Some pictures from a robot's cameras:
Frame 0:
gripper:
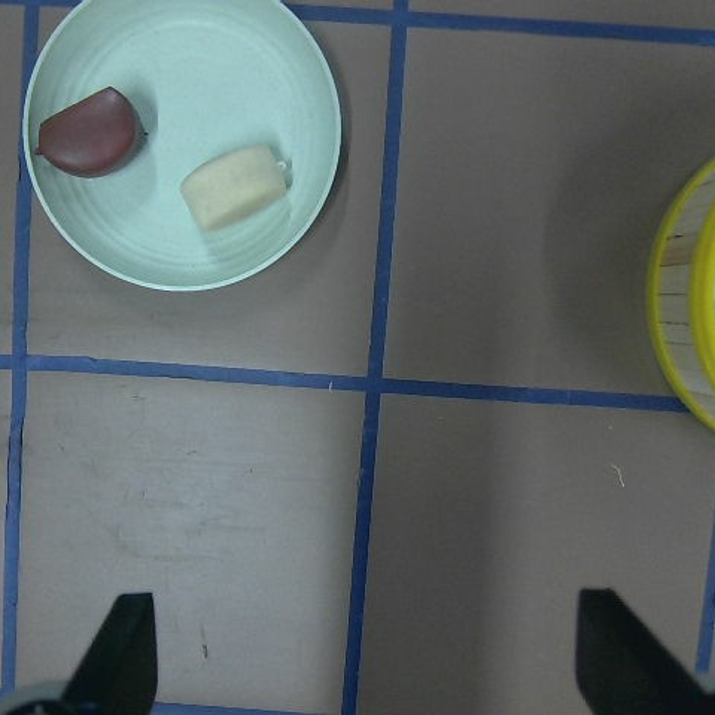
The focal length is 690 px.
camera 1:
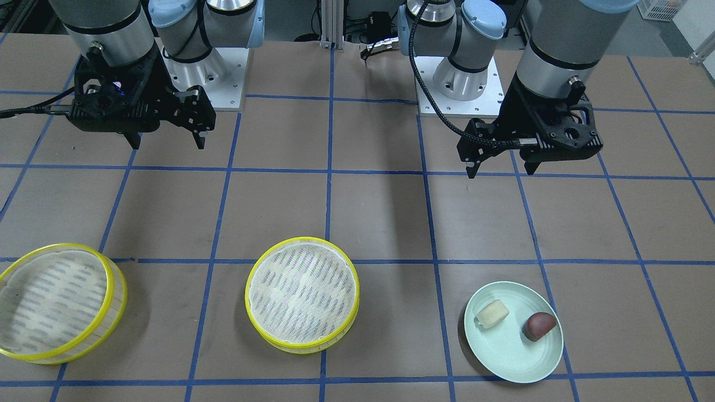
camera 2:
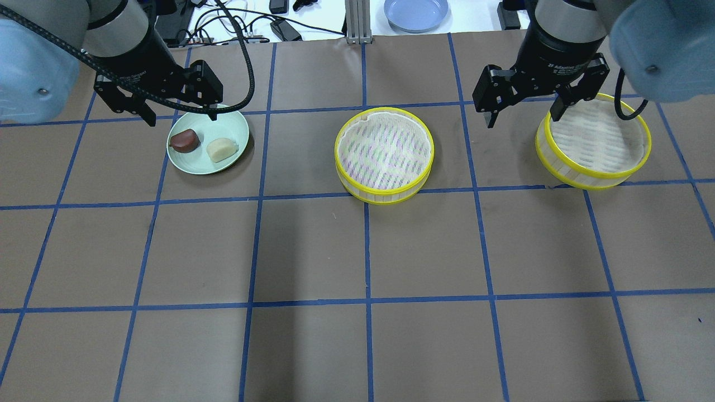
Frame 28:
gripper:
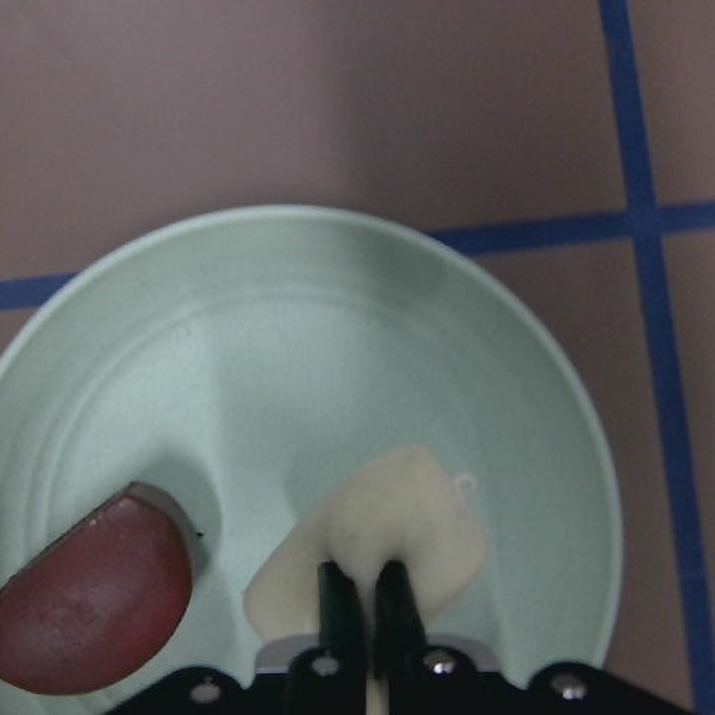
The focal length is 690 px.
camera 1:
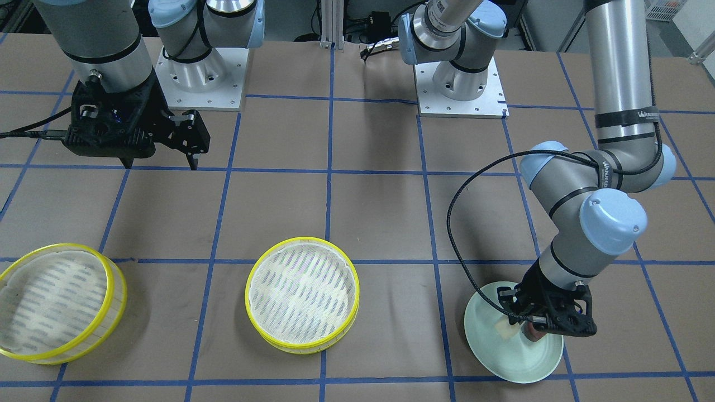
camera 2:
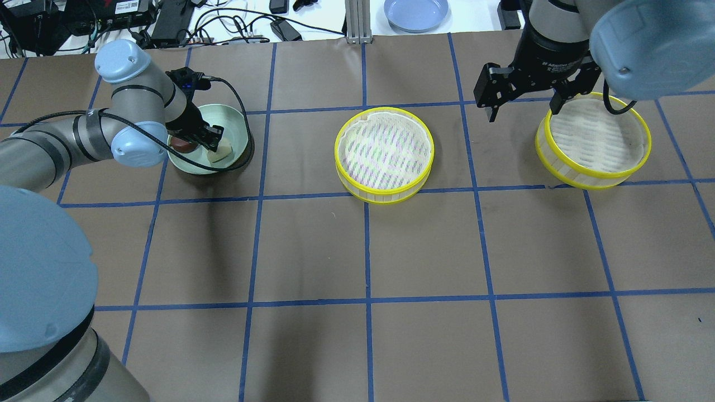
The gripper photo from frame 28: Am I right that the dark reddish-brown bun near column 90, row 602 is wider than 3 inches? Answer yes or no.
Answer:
no
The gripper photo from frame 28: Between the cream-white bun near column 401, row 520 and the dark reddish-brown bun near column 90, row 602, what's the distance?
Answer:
About 3.5 inches.
